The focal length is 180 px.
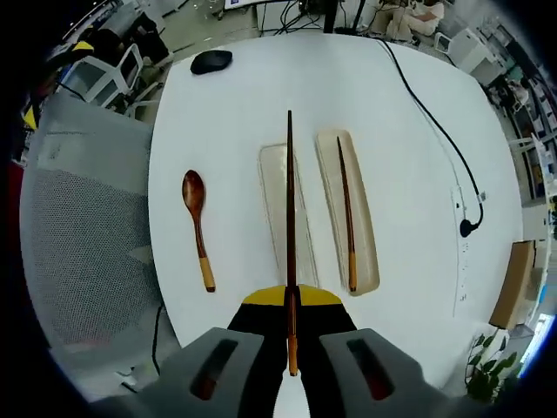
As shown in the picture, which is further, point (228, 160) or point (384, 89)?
point (384, 89)

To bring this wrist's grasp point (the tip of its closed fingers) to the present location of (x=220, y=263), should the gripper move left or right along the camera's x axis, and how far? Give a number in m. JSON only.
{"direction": "left", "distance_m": 0.110}

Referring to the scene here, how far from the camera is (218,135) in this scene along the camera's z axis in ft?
0.913

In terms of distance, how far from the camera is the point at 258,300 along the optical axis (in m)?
0.090

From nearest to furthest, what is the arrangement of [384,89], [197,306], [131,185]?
[197,306]
[131,185]
[384,89]

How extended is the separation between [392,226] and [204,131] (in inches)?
13.90

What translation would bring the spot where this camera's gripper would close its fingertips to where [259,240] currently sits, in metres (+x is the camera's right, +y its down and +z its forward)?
(-0.050, -0.003, 0.128)

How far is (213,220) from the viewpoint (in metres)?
0.259

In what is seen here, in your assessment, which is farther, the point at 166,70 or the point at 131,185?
the point at 166,70

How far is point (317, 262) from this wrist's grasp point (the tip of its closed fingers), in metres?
0.129

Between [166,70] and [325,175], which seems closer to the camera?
[325,175]

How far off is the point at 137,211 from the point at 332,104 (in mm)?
416

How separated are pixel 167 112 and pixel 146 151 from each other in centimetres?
9.1

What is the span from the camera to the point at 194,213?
9.93 inches

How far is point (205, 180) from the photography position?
0.268 m

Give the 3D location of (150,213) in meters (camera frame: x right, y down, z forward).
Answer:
(-0.244, 0.017, 0.260)

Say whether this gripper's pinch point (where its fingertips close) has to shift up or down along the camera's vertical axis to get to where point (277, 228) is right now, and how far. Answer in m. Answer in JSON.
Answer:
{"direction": "up", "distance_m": 0.021}

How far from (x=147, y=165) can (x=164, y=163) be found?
6.6cm

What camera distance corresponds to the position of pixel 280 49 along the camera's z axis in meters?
0.310

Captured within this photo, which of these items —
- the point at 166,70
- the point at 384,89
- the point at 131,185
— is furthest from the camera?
the point at 166,70

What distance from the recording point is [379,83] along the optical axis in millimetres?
295

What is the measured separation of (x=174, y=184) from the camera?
268mm

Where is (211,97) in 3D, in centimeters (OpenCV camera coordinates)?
(-14.5, -20.4, 29.1)

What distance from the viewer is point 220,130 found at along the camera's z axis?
280 mm

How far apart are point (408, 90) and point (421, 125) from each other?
9.8cm

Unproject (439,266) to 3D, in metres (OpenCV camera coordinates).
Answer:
(0.286, 0.119, 0.244)

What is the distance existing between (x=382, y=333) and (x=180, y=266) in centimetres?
36.2
